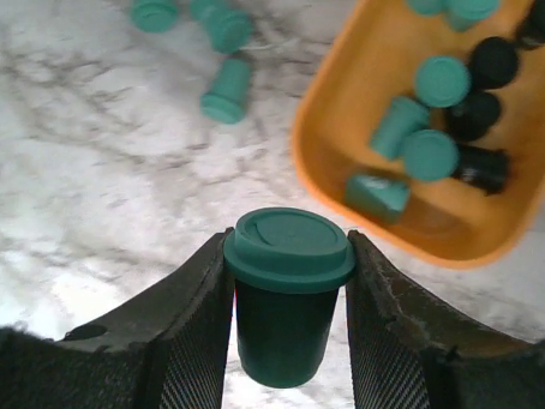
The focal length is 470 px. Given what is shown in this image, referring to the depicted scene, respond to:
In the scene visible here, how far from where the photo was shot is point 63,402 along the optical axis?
0.04m

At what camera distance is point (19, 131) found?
38.6cm

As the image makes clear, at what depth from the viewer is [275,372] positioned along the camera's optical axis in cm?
13.5

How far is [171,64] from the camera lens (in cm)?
37.7

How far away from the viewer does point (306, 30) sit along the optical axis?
36.9 centimetres

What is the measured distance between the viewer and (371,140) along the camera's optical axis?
1.105 ft

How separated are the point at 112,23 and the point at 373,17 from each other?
0.688ft

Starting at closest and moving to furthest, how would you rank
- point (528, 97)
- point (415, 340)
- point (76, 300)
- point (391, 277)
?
point (415, 340), point (391, 277), point (528, 97), point (76, 300)

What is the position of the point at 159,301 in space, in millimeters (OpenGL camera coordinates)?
(-21, -18, -91)

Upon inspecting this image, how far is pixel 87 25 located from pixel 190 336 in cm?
37.4

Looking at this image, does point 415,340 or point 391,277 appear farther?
point 391,277

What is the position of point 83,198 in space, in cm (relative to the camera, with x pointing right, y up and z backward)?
(-14.9, 0.5, -37.9)

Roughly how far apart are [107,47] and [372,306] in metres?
0.36

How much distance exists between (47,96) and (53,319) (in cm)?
17.7

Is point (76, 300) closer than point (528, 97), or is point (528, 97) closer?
point (528, 97)

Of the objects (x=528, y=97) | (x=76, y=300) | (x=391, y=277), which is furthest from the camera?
(x=76, y=300)

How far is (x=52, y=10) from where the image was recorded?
0.39 m

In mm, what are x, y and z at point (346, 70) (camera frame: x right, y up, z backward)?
(56, 102, -353)

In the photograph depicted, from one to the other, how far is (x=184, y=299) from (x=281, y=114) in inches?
11.43

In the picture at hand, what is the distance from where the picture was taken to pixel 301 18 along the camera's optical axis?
14.55 inches

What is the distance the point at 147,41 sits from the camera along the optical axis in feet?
1.25

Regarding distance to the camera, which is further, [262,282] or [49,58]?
[49,58]

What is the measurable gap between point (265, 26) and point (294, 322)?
0.30m
